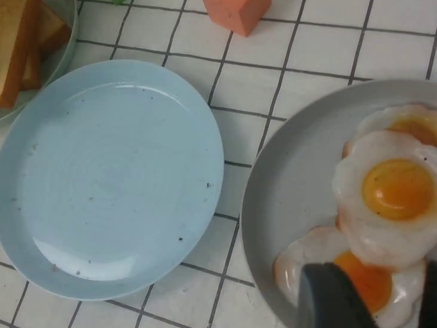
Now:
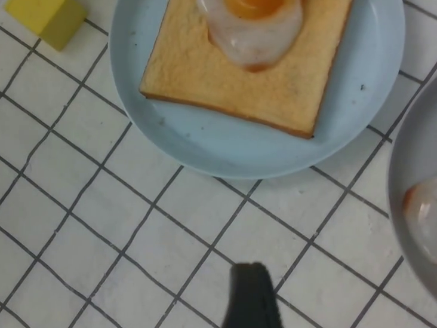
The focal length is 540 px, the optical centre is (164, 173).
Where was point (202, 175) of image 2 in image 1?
[98, 303]
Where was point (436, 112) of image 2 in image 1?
[270, 186]
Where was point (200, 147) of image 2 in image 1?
[91, 279]
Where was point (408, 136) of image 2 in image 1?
[252, 213]
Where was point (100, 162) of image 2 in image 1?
[10, 322]
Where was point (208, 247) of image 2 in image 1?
out of view
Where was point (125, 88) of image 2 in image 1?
[16, 249]
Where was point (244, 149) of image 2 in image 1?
[128, 269]
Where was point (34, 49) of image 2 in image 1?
out of view
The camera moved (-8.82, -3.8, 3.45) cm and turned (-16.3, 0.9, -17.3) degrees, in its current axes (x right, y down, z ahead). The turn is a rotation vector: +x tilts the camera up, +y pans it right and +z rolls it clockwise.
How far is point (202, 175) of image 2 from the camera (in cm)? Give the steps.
Same point in image 1: (98, 303)
Lens distortion: small
With the camera's turn undone = (98, 303) rotated by (16.3, -0.9, 17.3) degrees = (79, 123)
Disparity in x = 79 - 202 = -123 px
Pixels from centre = 79 - 164 = -85 px
Depth = (focal length * move right - pixels from centre * move ahead) / disparity = (540 * (-8.82) - (-85) * 3.45) / (-123) = (-4762.8 - (-293.25)) / (-123) = -4469.55 / (-123) = 36.3 cm
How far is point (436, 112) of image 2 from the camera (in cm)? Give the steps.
Same point in image 1: (270, 186)
Lens distortion: small
With the camera's turn undone = (270, 186) rotated by (16.3, -0.9, 17.3) degrees = (279, 63)
Disparity in x = 279 - 436 = -157 px
Pixels from centre = 279 - 164 = 115 px
Depth = (focal length * move right - pixels from centre * move ahead) / disparity = (540 * (-8.82) - 115 * 3.45) / (-157) = (-4762.8 - 396.75) / (-157) = -5159.55 / (-157) = 32.9 cm
